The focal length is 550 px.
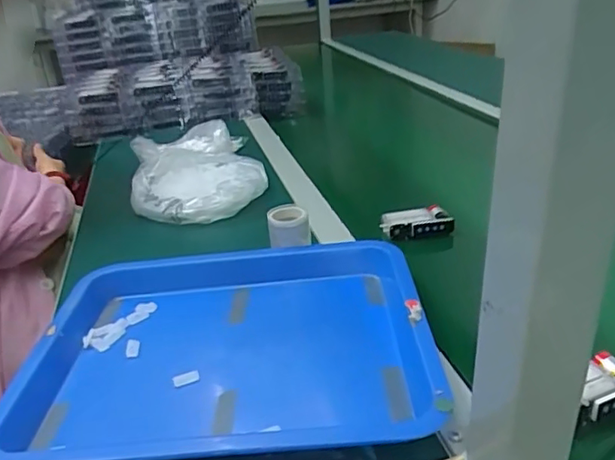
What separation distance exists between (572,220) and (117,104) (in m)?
1.04

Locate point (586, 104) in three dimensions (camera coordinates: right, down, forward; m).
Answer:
(0.108, -0.049, 0.215)

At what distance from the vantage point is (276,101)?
3.917 feet

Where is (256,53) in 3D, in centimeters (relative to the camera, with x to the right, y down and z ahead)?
(-12.7, -43.6, 135.9)

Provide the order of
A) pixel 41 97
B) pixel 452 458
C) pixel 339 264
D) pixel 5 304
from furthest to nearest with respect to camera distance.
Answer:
pixel 41 97, pixel 5 304, pixel 339 264, pixel 452 458

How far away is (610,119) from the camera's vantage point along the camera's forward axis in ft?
0.73

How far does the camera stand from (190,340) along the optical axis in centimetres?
51.6

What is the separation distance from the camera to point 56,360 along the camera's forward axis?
0.48 metres

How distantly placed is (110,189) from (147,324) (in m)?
0.51

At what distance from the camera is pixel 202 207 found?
72.1 centimetres

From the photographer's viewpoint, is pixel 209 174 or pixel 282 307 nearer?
pixel 282 307

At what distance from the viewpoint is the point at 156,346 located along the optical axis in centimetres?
51.1

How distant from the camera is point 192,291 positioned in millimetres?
576

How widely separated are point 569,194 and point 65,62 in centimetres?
138.3

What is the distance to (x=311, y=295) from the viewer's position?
555 millimetres

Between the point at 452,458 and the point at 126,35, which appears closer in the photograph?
the point at 452,458

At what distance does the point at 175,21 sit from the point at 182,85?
295 millimetres

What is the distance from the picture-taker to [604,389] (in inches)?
15.41

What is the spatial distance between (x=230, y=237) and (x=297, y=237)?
0.546 feet

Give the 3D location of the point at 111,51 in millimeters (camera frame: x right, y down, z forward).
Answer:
(-507, -463, 1422)

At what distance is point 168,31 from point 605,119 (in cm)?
133.4

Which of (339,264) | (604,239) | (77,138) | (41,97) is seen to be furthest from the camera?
(41,97)

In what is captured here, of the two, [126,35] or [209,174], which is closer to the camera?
[209,174]
